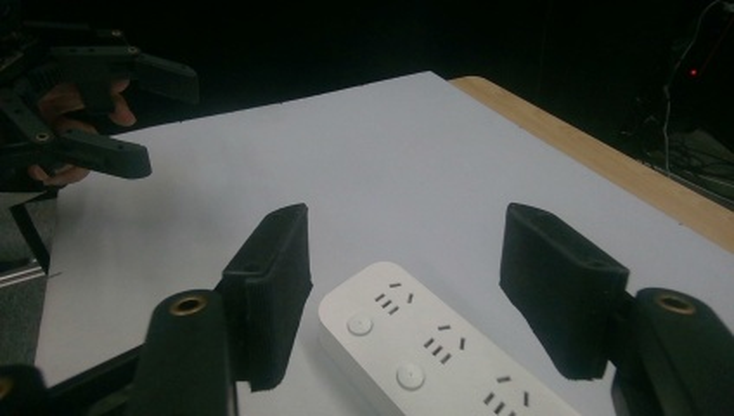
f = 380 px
Give me the range from the camera to the surface at (154,274). Use a full sentence.
The depth of the surface at (154,274) is 28.9 cm.
Give me the range from the camera to the surface at (714,127). Use a full sentence.
The depth of the surface at (714,127) is 159.3 cm.
Give me the range from the camera to the surface at (544,127). Use a full sentence.
The depth of the surface at (544,127) is 51.4 cm.
Give me the range from the camera to the surface at (627,32). Use a full sentence.
The depth of the surface at (627,32) is 122.7 cm.
Give me the range from the camera to the surface at (179,285). Use a full sentence.
The depth of the surface at (179,285) is 28.3 cm.
Give me the range from the camera to the surface at (78,352). Use a full sentence.
The depth of the surface at (78,352) is 24.1 cm.
Tell me the distance from the camera to the surface at (135,318). Use a full sentence.
The camera is separated from the surface at (135,318) by 26.1 cm.
how far is the surface at (627,32) from the surface at (179,285) in real life
Use a full sentence.
The straight-line distance between the surface at (179,285) and the surface at (627,32) is 151.4 cm.
